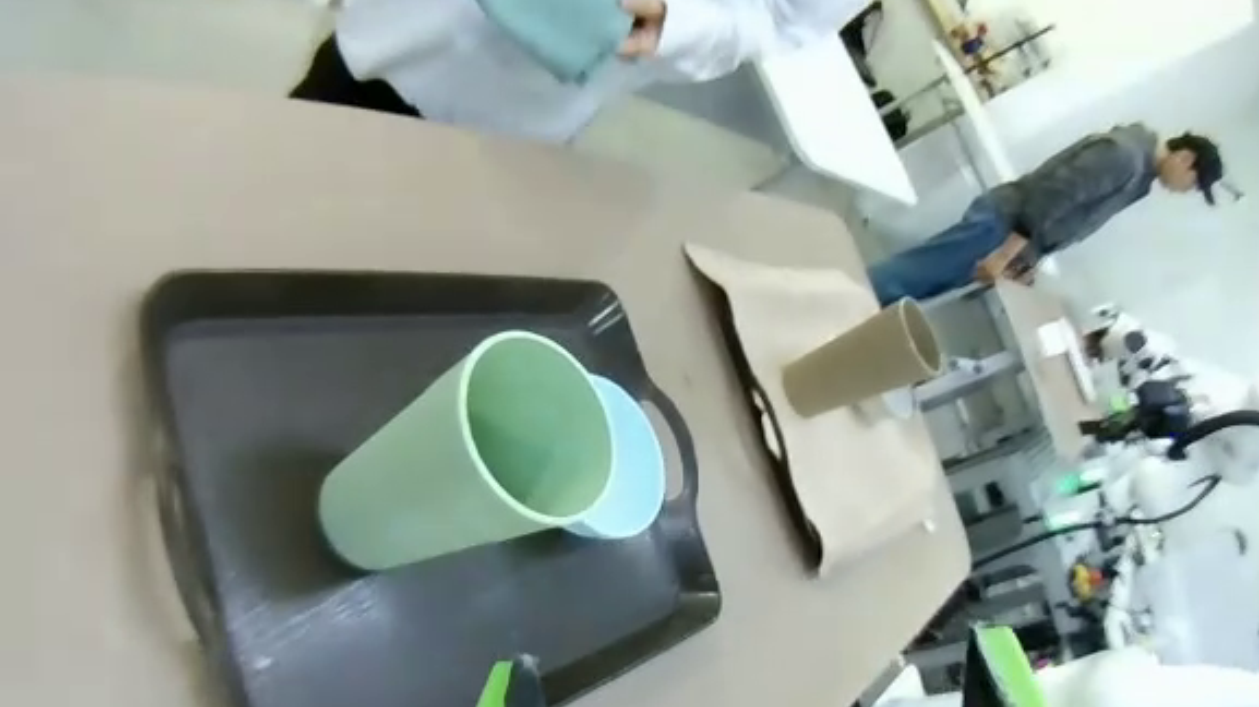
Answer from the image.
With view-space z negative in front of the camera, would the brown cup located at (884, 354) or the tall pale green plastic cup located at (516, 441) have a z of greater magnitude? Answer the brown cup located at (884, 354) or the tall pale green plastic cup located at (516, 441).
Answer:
The brown cup
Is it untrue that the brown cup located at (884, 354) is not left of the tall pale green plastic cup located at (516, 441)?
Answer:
No
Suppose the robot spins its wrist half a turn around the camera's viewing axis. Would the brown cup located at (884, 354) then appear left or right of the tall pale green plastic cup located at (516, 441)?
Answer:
Left
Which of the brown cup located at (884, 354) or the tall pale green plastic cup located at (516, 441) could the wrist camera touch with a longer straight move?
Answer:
The brown cup
